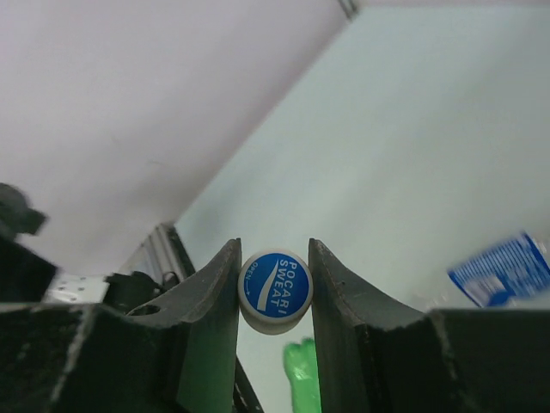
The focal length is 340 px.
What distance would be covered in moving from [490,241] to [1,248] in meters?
0.465

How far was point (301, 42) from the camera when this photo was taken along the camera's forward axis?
835 millimetres

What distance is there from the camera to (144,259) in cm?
82.7

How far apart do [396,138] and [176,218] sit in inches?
23.60

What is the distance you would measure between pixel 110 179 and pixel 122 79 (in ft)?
0.736

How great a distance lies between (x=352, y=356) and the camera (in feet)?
0.200

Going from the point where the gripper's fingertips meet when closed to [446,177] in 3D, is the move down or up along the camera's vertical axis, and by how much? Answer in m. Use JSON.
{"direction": "up", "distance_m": 0.058}

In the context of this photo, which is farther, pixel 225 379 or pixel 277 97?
pixel 277 97

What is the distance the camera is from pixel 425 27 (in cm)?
62.5

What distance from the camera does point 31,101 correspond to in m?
0.636

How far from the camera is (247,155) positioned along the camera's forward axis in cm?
78.5

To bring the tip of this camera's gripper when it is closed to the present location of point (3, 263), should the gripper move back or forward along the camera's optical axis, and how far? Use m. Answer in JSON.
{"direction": "forward", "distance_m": 0.103}

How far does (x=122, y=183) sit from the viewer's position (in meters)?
0.788

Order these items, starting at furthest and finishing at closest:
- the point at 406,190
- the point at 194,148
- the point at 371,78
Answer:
the point at 194,148
the point at 371,78
the point at 406,190

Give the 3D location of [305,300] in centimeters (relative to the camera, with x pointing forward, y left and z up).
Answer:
(12.6, -1.0, -3.4)

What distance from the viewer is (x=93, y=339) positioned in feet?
0.123

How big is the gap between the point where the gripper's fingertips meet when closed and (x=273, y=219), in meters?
0.468

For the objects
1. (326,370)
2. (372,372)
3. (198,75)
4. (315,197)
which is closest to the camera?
(372,372)

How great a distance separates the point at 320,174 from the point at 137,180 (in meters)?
0.457

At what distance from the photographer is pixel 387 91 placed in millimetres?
602

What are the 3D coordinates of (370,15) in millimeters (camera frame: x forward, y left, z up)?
(762, -211, 441)

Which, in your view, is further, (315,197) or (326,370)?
(315,197)

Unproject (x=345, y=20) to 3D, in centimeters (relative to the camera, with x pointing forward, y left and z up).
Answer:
(86.3, -17.4, 48.7)

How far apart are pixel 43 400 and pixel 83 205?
85.3 centimetres

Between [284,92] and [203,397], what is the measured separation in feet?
2.861

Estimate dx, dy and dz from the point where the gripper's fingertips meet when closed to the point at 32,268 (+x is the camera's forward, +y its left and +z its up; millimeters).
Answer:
(121, 200, -32)

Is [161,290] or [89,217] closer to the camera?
[161,290]
